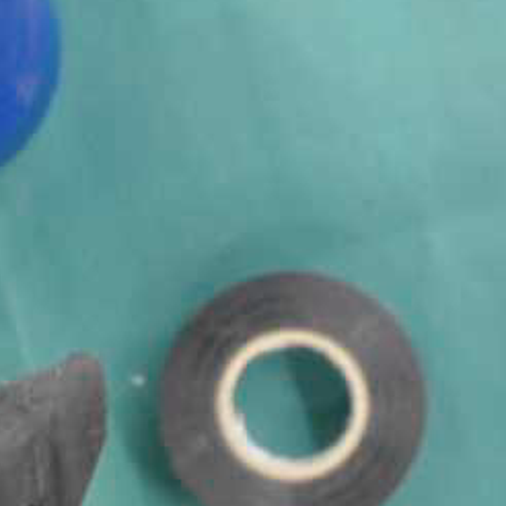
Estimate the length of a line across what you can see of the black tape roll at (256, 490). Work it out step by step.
Physical size: about 6.6 cm
Edge pixels: (163, 405), (424, 405)
Size in the image = 424 - 163 = 261 px
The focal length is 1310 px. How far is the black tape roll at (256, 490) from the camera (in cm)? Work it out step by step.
Distance = focal length * physical size / size in the image = 1310 * 6.6 / 261 = 33.1 cm
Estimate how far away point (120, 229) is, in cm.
34.6
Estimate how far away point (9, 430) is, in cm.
13.0
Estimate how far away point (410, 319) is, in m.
0.348
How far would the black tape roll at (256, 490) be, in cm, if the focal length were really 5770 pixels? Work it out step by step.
Distance = focal length * physical size / size in the image = 5770 * 6.6 / 261 = 145.9 cm
